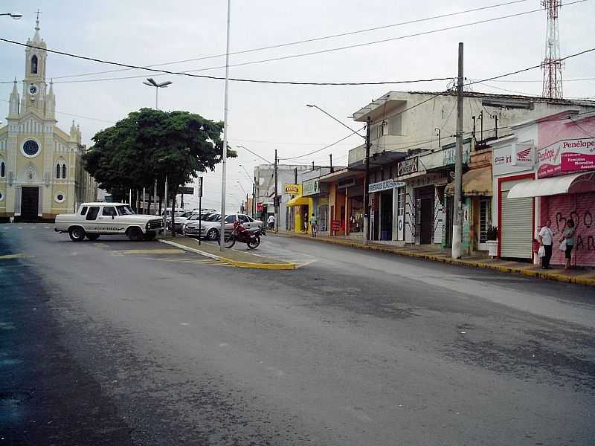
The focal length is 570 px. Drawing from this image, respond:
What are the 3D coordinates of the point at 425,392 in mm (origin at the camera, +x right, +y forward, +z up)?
(1195, 5352, -1592)

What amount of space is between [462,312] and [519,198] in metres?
14.4

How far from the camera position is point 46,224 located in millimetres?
64562

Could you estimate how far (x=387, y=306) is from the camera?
1042 centimetres

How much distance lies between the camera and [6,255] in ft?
66.4

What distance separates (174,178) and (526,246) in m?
19.3

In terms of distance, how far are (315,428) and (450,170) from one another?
26518 millimetres

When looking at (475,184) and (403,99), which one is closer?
(475,184)

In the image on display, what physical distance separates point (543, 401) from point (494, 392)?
433mm

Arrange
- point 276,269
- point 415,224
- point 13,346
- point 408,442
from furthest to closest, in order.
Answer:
point 415,224, point 276,269, point 13,346, point 408,442

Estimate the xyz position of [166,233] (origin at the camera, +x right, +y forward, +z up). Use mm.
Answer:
(-8573, 37312, -704)

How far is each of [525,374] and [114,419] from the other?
4189 millimetres

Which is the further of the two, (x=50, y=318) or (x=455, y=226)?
(x=455, y=226)

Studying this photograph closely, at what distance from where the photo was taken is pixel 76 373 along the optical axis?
19.5ft

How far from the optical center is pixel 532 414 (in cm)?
482

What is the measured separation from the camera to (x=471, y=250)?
90.9ft

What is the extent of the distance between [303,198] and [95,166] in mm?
21178

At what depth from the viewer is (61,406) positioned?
4.91 metres

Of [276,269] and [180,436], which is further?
[276,269]

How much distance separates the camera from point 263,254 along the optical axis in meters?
22.9

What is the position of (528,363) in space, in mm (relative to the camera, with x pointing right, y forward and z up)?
(2656, 6570, -1612)

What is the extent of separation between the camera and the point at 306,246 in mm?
31047

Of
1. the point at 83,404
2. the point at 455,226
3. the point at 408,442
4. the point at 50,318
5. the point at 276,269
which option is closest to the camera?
the point at 408,442
